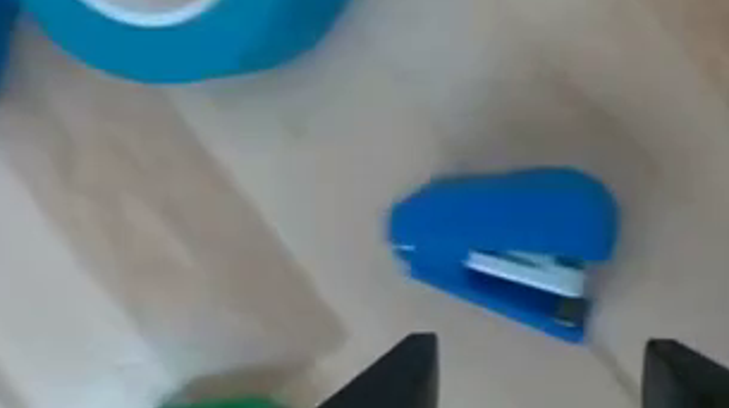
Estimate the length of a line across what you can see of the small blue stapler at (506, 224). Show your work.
Actual size ≈ 2.6 cm
Edges: (475, 303), (528, 170)
Size in pixels = √((528 − 475)² + (303 − 170)²) = 143 px
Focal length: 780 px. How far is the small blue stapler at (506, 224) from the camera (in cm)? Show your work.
Depth = focal length × actual size ÷ size in pixels = 780 × 2.6 ÷ 143 = 14.2 cm
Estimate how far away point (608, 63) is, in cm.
13.5
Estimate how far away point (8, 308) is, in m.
0.191
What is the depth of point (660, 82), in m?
0.133
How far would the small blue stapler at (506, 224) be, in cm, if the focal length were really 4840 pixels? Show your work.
Depth = focal length × actual size ÷ size in pixels = 4840 × 2.6 ÷ 143 = 88.0 cm
